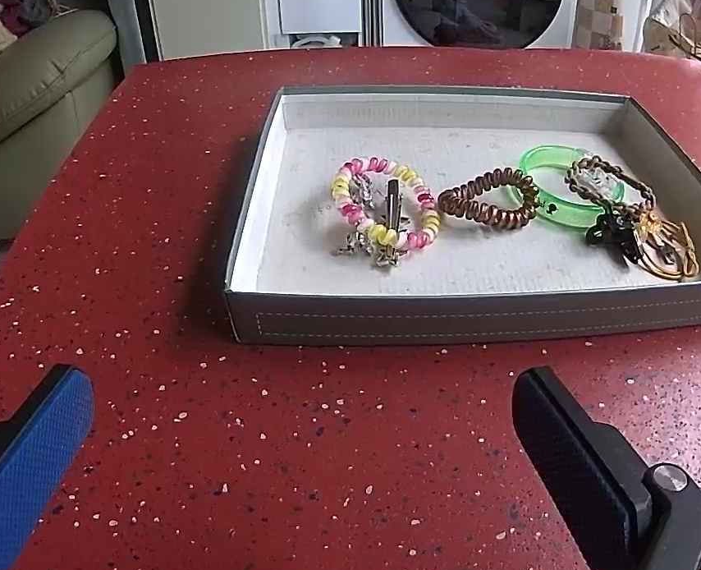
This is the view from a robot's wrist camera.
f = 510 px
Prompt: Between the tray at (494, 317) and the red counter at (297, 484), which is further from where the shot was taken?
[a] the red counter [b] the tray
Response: [b]

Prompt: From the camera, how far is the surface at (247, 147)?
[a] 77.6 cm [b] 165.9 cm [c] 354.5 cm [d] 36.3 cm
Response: [d]

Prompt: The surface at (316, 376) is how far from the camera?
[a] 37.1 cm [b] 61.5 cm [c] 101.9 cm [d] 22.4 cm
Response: [d]

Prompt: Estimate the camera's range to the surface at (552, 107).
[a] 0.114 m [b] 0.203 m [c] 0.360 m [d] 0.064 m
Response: [c]

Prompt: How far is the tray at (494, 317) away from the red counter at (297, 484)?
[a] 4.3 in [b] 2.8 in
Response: [a]

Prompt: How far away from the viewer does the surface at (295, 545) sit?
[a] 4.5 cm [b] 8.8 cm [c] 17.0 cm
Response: [c]

